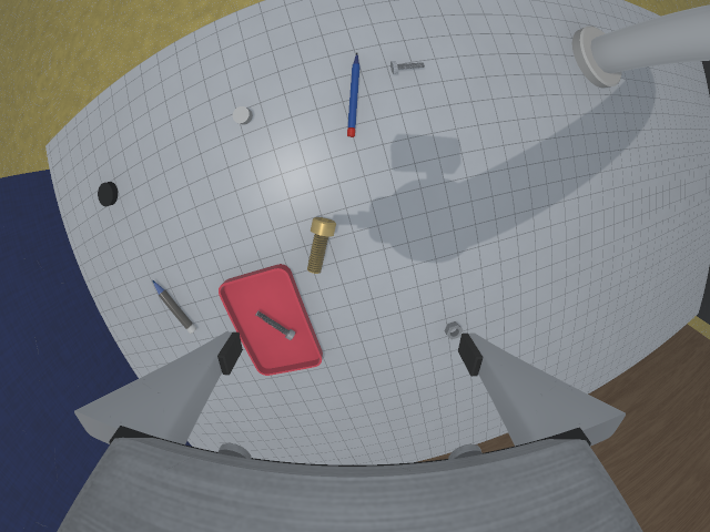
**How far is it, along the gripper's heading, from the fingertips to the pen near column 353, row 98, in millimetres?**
219

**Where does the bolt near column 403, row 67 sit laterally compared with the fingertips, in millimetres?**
right 52

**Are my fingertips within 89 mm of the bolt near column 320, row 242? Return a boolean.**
false

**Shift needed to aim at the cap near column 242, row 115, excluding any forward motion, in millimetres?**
left 110, up 114

